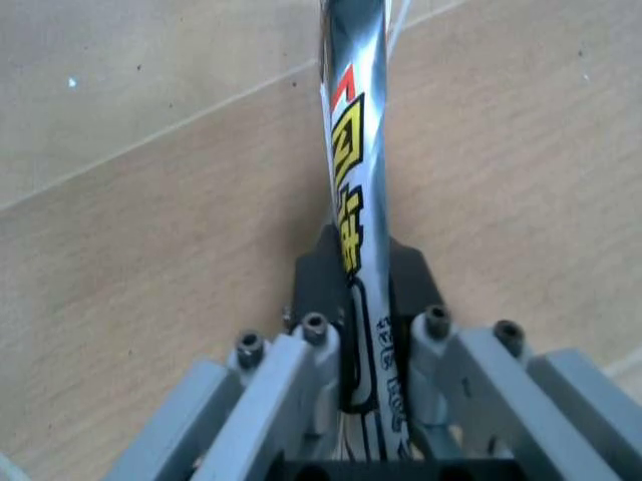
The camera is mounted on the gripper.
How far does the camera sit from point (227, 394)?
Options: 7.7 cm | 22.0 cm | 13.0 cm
7.7 cm
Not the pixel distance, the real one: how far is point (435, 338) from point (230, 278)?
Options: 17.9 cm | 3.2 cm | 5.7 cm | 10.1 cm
10.1 cm
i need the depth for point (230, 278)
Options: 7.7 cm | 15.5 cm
15.5 cm
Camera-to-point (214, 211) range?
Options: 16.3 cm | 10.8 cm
16.3 cm
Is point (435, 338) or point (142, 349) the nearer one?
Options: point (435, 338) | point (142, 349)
point (435, 338)
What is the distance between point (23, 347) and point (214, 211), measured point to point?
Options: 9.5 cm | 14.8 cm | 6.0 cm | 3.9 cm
9.5 cm
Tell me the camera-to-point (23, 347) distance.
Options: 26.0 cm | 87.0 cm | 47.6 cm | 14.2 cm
14.2 cm
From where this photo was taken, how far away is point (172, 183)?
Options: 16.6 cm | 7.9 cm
16.6 cm
